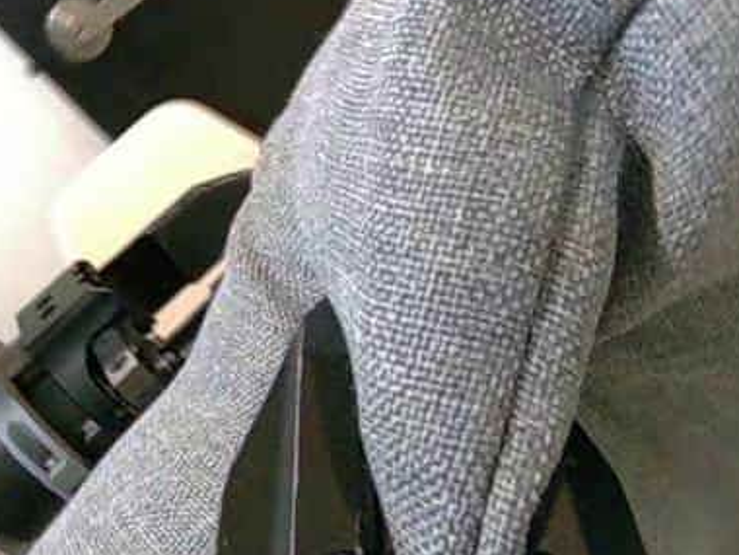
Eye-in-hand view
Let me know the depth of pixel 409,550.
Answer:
~6.7cm
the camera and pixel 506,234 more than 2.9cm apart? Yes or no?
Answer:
yes
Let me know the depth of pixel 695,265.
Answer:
~7.6cm
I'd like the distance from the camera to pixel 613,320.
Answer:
~8.3cm
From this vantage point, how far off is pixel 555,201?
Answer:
~6.7cm
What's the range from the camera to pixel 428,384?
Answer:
~6.8cm
